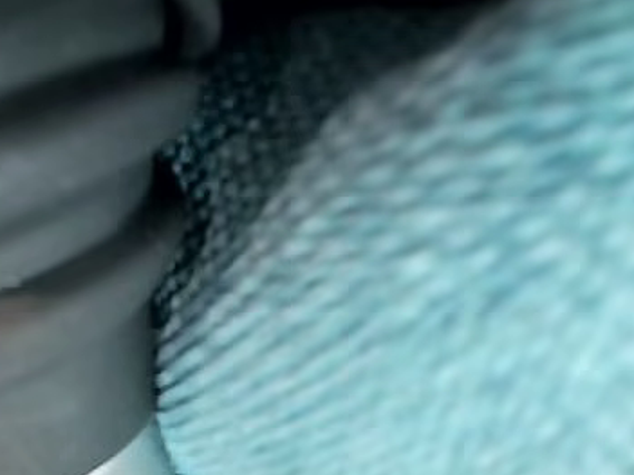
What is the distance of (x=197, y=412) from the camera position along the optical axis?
0.248 ft

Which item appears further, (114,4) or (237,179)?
(237,179)

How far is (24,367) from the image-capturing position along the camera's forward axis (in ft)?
0.191

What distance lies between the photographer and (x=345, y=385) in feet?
0.234

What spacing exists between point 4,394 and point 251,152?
4.5cm

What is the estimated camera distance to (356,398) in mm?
72

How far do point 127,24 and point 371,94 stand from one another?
0.028 m

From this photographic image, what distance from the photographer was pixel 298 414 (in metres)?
0.072

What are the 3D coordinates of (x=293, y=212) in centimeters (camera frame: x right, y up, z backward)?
(-0.3, 0.3, -7.1)

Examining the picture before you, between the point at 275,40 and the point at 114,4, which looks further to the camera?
the point at 275,40

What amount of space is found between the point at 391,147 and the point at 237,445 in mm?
45

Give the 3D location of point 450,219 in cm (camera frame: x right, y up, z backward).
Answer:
(1.5, 0.2, -6.6)

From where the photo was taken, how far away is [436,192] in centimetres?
6.5

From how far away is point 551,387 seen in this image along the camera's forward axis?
0.216ft

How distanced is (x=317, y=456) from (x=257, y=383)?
0.013 meters

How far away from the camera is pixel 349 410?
0.236 ft

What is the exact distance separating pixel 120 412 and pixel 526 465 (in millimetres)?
52

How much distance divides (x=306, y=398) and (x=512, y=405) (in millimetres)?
25

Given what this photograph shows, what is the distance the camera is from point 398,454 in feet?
0.236

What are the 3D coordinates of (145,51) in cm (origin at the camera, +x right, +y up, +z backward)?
(-2.0, 2.2, -6.4)
